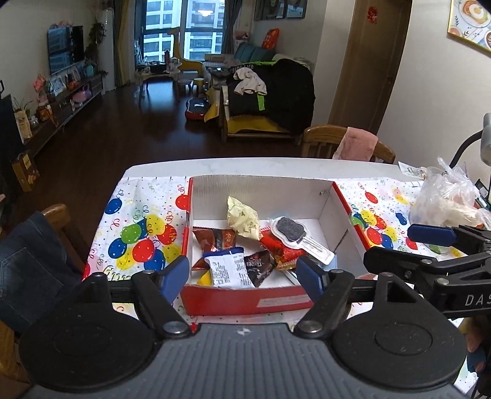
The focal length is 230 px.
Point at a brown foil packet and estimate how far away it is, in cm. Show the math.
Location: (260, 263)
Endpoints: (256, 252), (265, 278)
Span in the image = sqrt((265 - 256)^2 + (278 - 252)^2) = 28 px
Physical span: about 4.5 cm
Distance from the camera = focal length * physical span / span in the image = 230 * 4.5 / 28 = 37.0 cm
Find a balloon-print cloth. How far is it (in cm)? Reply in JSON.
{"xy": [140, 230], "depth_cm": 42.5}
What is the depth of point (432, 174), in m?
0.461
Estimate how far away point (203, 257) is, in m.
0.347
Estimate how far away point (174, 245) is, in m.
0.411
